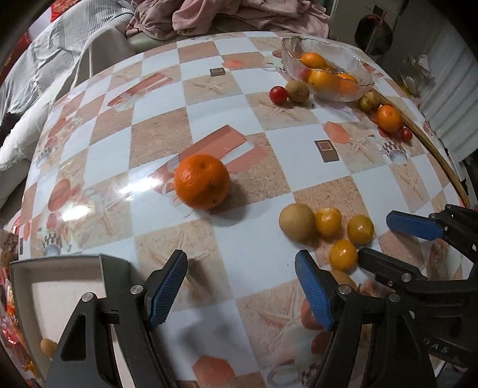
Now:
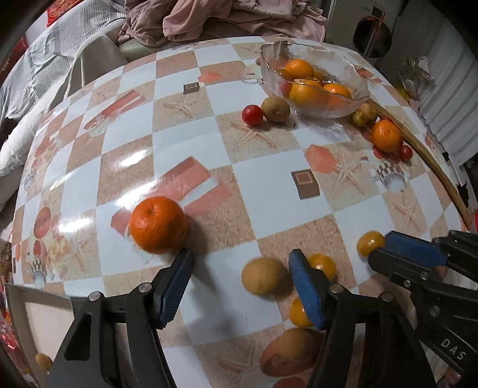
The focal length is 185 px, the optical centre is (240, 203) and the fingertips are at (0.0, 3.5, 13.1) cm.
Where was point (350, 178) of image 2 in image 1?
[362, 150]
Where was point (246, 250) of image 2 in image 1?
[283, 200]
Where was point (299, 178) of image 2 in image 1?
[321, 146]
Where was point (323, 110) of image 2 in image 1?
[336, 94]
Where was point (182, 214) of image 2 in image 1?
[226, 169]
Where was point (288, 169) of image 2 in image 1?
[311, 138]
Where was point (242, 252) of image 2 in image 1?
[280, 203]
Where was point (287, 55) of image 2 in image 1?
[301, 48]
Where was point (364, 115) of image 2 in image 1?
[370, 101]
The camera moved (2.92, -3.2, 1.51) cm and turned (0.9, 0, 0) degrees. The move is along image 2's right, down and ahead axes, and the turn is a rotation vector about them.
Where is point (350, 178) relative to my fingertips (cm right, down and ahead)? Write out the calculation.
Same point in image 1: (362, 150)
Lens distortion: too large to triangulate
Depth by eye ≈ 14.5 cm
Right of the camera ≈ 10.0 cm
Down from the camera ≈ -2.3 cm
Offset = (right, down, depth) − fingertips = (10.0, -2.3, 14.5) − (0.0, 3.5, 13.1) = (10.0, -5.8, 1.4) cm
Between the fingers? no
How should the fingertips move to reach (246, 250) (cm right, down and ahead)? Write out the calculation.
Same point in image 1: (283, 200)
Lens distortion: small
Without the rotation = (283, 200) rotated by (-0.9, 0, 0) degrees = (283, 203)
Shift in y = 203 − 250 = -47 px
Pixels from centre = 203 − 203 = 0 px
Depth = (focal length × move down − pixels from centre × move ahead) ÷ shift = (185 × (-3.2) − 0 × 1.51) ÷ (-47) = (-592 − 0) ÷ (-47) = -592 ÷ (-47) = 12.6 cm
Right of the camera = (x − centre x) × depth ÷ focal length = (246 − 240) × 12.6 ÷ 185 = 0.4 cm
Down from the camera = (y − centre y) × depth ÷ focal length = (250 − 203) × 12.6 ÷ 185 = 3.2 cm
Offset = (right, down, depth) − fingertips = (0.4, 3.2, 12.6) − (0.0, 3.5, 13.1) = (0.4, -0.3, -0.5) cm
Between the fingers? yes
